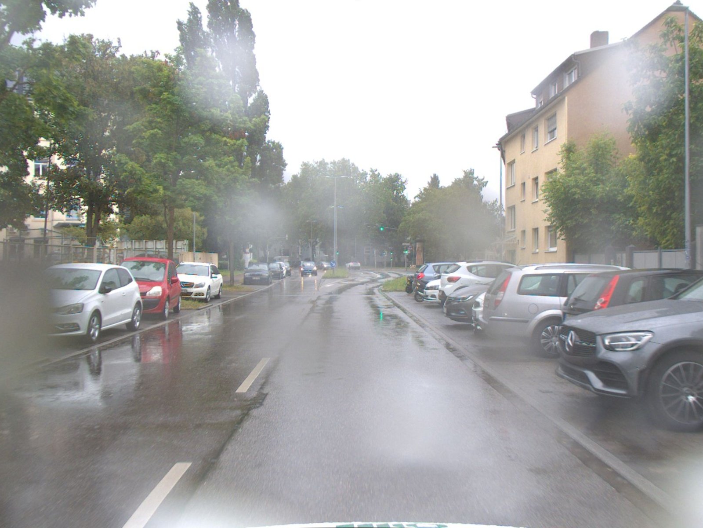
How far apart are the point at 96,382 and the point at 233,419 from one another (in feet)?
25.0

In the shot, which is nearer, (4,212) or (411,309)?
(411,309)

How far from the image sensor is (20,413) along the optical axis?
12.6 meters

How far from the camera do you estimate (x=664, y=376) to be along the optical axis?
596 centimetres

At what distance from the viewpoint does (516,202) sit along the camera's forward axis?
4273 centimetres

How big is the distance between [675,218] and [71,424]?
19.2 m

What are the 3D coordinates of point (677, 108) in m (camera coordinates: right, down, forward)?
(10.08, -4.59, 21.82)

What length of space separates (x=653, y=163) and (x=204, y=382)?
18876 mm

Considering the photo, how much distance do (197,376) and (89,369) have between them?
475 cm

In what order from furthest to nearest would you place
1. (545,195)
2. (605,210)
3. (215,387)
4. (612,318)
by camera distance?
(545,195), (605,210), (215,387), (612,318)

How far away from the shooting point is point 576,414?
7.26 meters

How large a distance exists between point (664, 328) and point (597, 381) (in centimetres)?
79

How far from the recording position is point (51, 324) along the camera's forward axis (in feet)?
42.3

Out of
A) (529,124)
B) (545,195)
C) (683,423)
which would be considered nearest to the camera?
(683,423)

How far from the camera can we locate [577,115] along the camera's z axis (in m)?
33.1

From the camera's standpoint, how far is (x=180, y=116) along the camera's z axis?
2378cm

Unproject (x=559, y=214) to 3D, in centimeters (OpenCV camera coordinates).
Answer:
(906, -207, 3083)

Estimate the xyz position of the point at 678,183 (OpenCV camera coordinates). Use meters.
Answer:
(9.92, -2.34, 21.49)

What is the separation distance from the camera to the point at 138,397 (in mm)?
8197

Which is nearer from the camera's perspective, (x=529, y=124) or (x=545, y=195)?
(x=545, y=195)

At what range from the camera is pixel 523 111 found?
46411 mm

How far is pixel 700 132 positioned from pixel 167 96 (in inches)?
659

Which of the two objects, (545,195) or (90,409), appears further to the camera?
(545,195)
